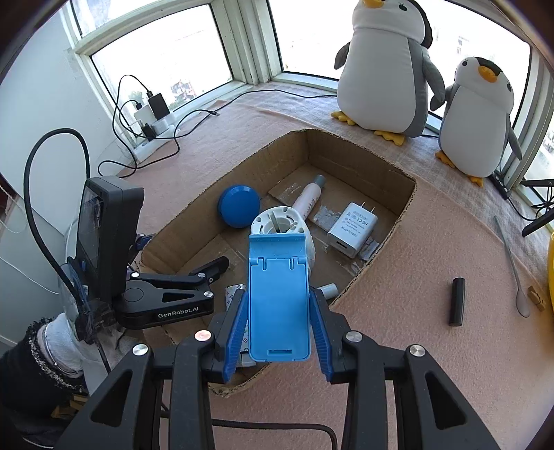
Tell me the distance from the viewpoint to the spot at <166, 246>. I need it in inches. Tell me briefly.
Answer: 8.6 inches.
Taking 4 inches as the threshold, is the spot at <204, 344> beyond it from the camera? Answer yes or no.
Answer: no
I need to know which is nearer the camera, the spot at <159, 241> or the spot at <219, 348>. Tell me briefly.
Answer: Closer: the spot at <219, 348>
